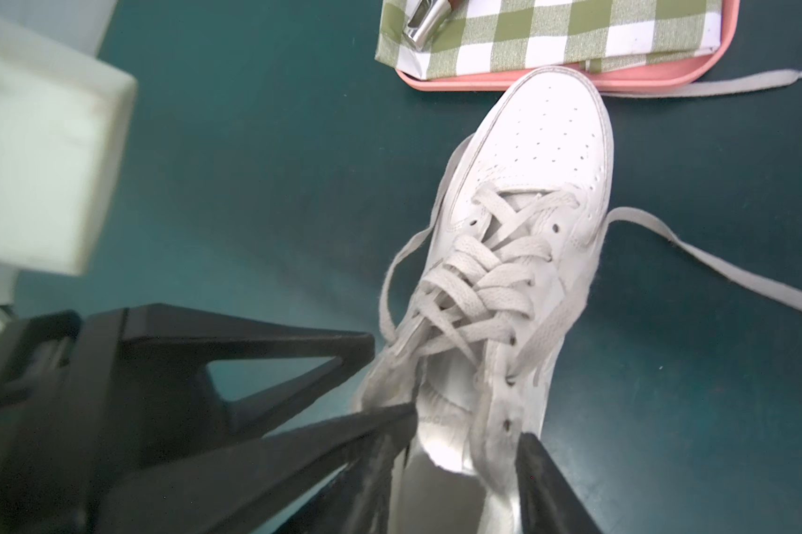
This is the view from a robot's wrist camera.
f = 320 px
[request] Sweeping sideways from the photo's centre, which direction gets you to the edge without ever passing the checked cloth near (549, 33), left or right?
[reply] Left.
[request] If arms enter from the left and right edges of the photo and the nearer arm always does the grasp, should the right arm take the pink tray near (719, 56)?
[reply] Yes.
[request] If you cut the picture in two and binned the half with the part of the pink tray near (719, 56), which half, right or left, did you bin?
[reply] Right.
